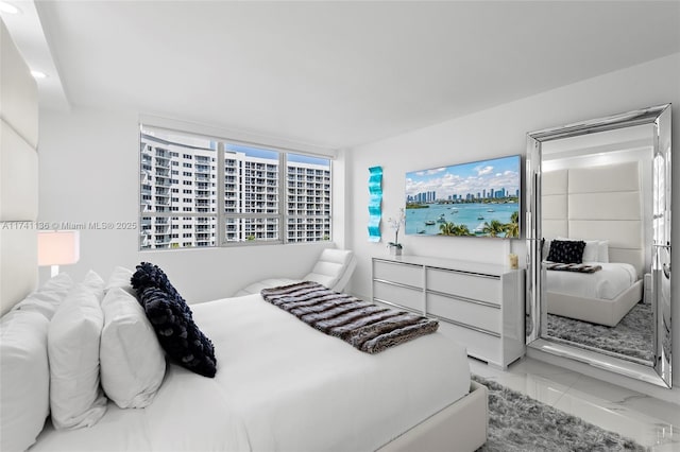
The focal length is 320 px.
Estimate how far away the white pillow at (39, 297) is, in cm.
156.5
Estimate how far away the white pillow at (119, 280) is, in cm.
194.5
